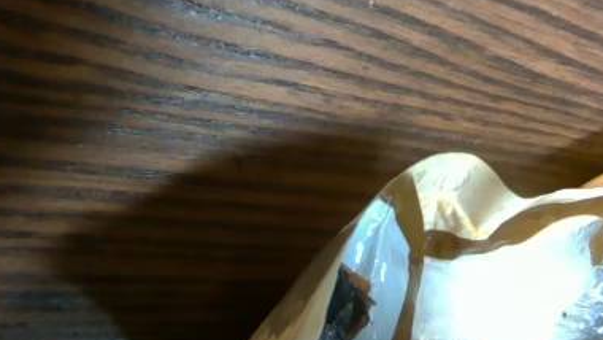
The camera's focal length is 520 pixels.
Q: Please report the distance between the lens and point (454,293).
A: Point (454,293) sits about 9.6 cm away.
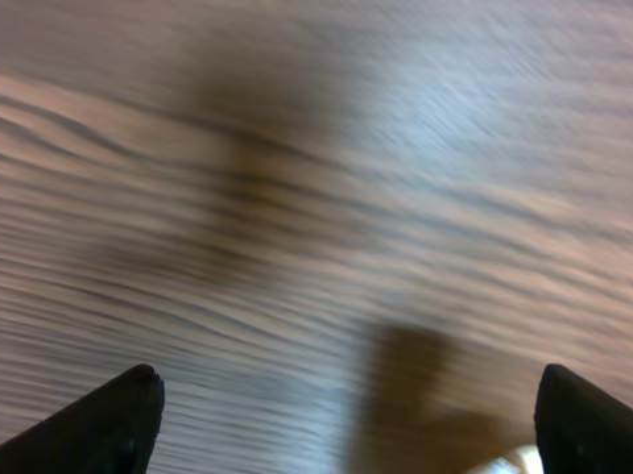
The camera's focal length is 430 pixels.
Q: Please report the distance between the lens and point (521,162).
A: Point (521,162) sits about 12.1 cm away.
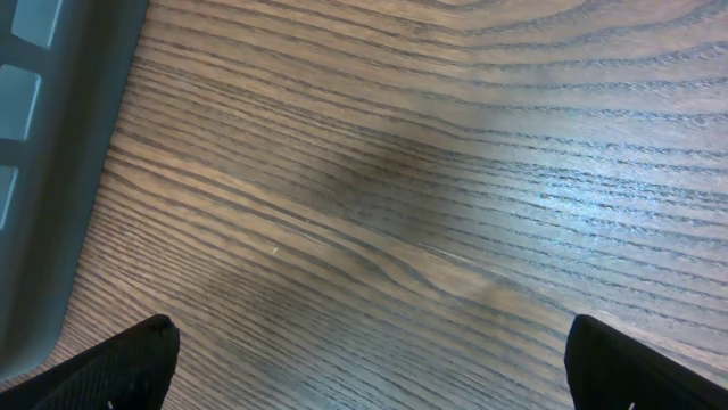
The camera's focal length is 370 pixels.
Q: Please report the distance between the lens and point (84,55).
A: Point (84,55) sits about 15.9 cm away.
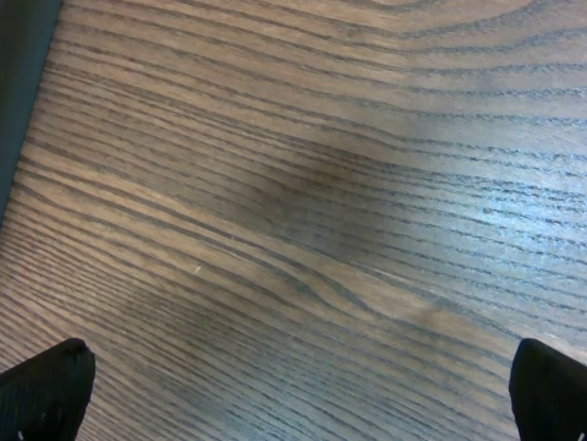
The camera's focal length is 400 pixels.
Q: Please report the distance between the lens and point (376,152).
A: Point (376,152) sits about 15.1 cm away.
